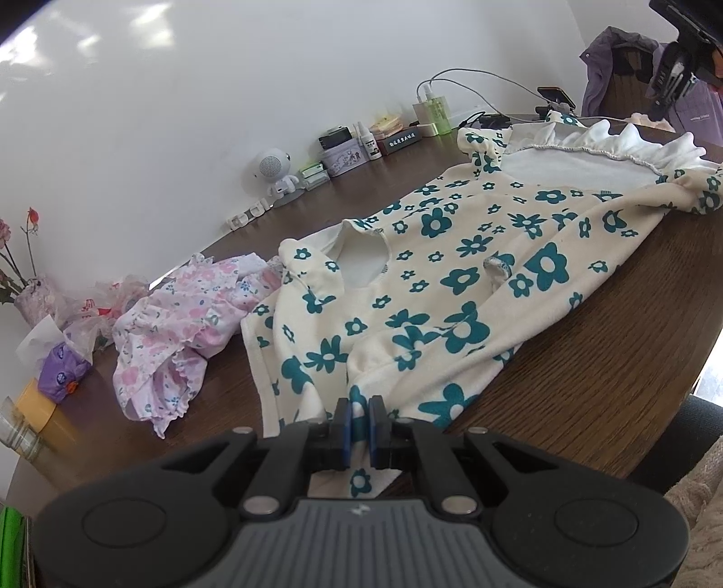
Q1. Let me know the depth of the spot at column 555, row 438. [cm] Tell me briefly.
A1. The depth is 12.7 cm.

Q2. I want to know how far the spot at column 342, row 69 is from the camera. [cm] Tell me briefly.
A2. Around 64.5 cm.

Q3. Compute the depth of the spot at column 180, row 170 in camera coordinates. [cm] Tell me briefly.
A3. 64.1 cm.

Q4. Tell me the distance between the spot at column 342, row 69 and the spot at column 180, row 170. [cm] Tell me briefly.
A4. They're about 46.2 cm apart.

